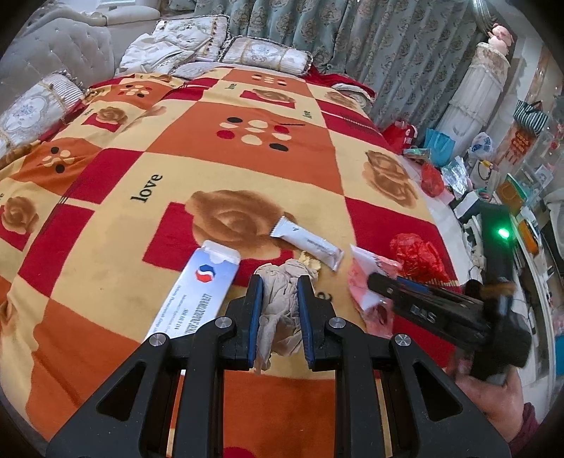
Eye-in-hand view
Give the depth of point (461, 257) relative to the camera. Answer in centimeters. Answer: It's 117.3 centimeters away.
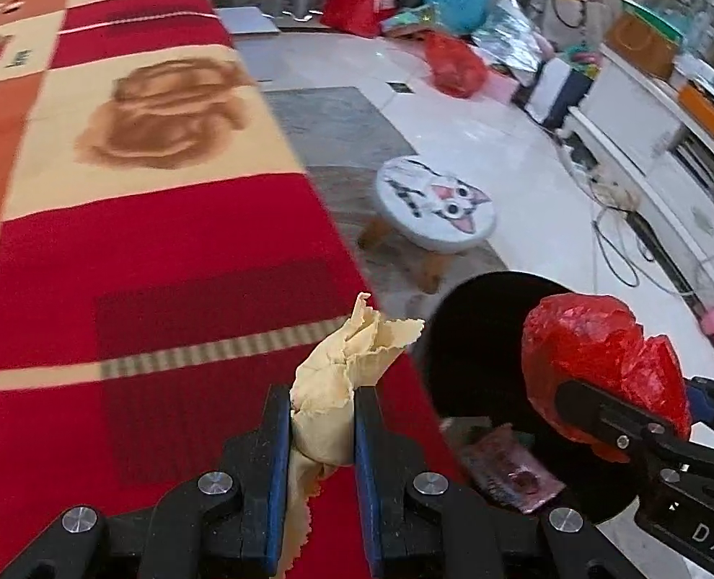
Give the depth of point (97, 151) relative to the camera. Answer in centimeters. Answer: It's 29.7 centimeters away.
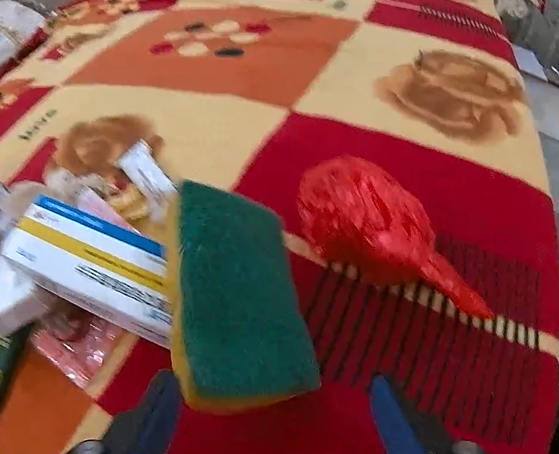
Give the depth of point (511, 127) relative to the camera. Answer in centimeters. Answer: It's 29.2 centimeters away.
